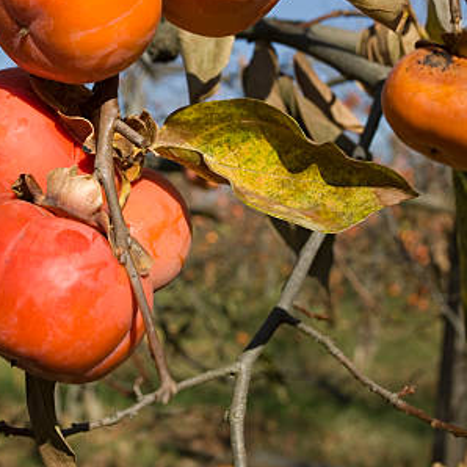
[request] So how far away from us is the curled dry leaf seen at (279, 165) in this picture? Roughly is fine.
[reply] 0.44 m
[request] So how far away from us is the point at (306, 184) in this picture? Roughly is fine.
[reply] 0.44 m
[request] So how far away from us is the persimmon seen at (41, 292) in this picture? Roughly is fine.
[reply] 0.39 m
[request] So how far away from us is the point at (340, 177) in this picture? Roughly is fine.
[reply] 0.43 m
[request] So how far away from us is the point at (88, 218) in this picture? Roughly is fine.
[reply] 0.41 m
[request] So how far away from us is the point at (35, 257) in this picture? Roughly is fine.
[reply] 0.39 m
